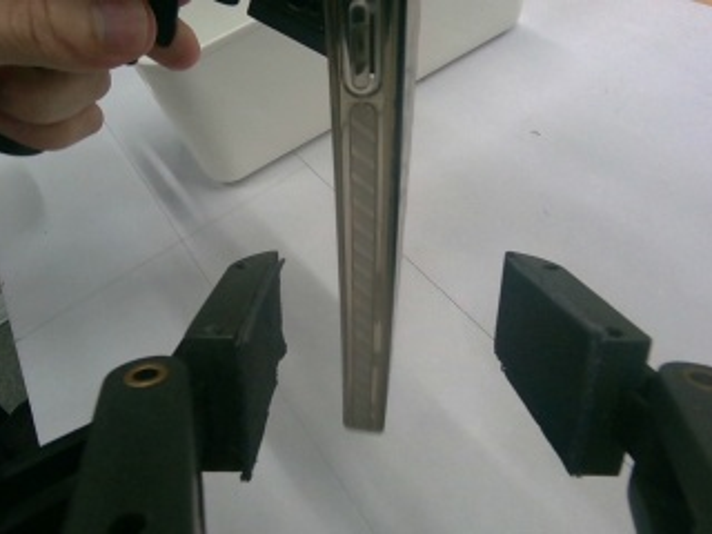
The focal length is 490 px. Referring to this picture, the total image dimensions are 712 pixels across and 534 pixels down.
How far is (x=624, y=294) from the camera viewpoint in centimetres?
22.7

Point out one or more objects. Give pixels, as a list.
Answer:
- case (372, 212)

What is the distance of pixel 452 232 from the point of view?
264 mm

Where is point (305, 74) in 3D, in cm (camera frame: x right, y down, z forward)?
(-2.9, -11.3, 28.2)

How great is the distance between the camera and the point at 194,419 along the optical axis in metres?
0.063

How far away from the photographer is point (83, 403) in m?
0.239

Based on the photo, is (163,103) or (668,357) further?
(163,103)

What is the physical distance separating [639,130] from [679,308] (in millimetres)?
122

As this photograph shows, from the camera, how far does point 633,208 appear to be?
0.835 ft

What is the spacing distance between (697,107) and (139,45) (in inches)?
12.17

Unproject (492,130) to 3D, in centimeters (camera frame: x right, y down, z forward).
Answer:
(8.6, -8.6, 30.7)

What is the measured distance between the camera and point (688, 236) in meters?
0.239

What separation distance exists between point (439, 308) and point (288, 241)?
9.6 cm

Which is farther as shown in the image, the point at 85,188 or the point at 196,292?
the point at 85,188

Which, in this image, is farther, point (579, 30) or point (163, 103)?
point (579, 30)

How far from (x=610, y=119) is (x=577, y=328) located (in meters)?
0.270

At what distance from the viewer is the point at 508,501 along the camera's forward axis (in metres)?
0.185

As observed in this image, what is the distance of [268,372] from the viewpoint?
0.296ft
